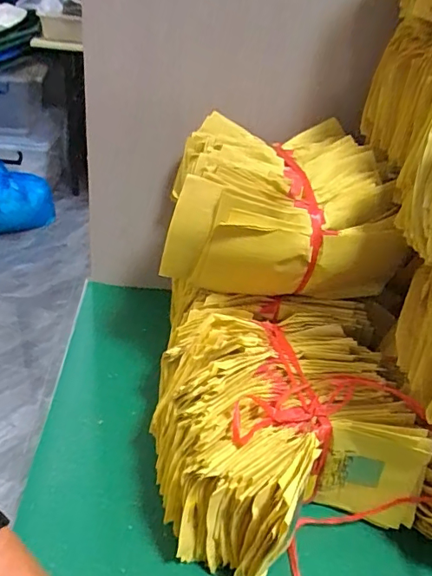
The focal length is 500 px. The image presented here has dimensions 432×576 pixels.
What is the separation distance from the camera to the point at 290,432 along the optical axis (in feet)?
1.46

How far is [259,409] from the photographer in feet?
1.49

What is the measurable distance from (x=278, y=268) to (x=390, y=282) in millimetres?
179

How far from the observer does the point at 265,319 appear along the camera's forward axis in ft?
1.97

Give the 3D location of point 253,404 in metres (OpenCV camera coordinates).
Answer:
(0.034, 0.106, 0.454)

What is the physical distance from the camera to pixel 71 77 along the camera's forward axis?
234.5cm

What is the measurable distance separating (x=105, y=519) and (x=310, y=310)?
1.037 feet

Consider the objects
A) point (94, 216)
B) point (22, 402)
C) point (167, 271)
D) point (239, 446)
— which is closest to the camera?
point (239, 446)

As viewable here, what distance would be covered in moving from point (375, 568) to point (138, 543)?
232mm

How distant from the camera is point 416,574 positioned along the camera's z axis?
480 mm

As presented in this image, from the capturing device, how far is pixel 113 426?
1.929ft

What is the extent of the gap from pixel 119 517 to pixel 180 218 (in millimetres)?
311

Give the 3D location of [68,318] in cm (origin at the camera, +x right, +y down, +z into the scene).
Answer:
(-57.9, 12.1, 196.6)

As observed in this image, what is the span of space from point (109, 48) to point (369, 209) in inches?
14.79

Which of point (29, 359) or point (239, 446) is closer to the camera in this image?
point (239, 446)

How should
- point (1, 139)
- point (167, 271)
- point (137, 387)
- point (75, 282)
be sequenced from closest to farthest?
1. point (167, 271)
2. point (137, 387)
3. point (75, 282)
4. point (1, 139)

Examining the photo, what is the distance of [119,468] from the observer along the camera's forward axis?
0.54 meters

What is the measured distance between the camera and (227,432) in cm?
43.3

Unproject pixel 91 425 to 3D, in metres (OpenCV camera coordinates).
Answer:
(-0.146, 0.162, 0.586)

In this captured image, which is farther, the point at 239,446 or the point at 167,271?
the point at 167,271

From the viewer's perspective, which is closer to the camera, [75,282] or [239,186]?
[239,186]

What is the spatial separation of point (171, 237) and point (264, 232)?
109 millimetres

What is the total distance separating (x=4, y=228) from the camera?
2.31 metres
